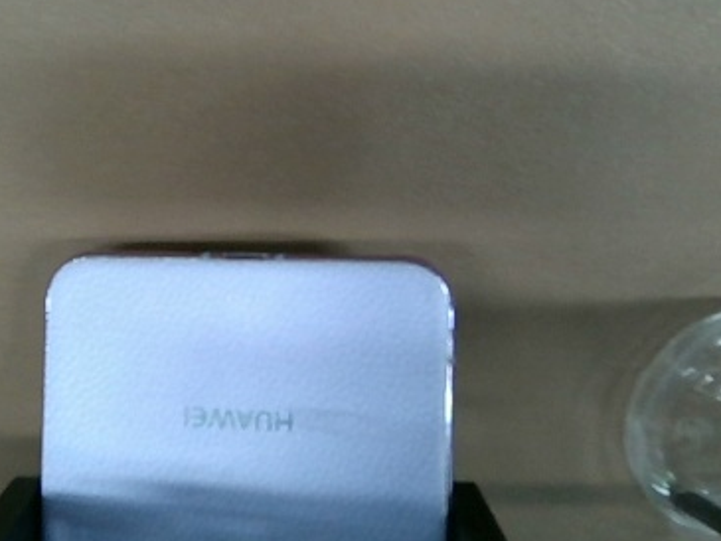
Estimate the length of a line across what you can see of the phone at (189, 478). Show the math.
Real size ≈ 7.3 cm
Edges: (42, 475), (449, 484)
Apparent size = √((449 − 42)² + (484 − 475)²) = 407 px
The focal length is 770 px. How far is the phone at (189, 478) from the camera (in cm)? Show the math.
Depth = focal length × real size ÷ apparent size = 770 × 7.3 ÷ 407 = 13.8 cm
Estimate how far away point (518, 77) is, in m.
0.16
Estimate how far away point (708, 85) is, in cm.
16.3
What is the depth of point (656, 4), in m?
0.16
